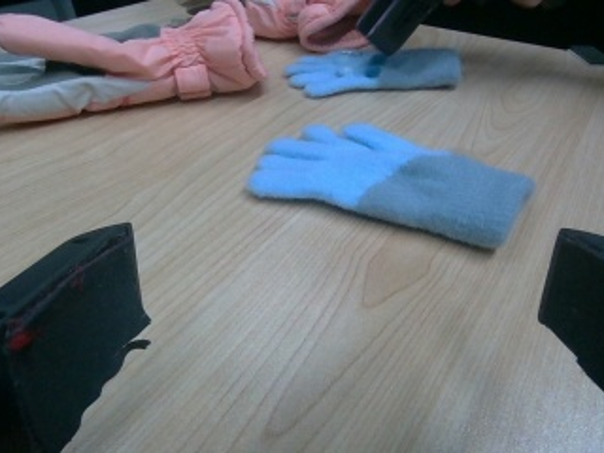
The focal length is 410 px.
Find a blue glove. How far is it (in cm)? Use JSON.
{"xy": [342, 70], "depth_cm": 31.8}
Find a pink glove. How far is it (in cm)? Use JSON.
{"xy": [319, 21], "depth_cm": 34.8}
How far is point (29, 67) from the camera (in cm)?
26.3
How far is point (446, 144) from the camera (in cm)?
25.0
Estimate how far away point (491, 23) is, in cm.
43.1
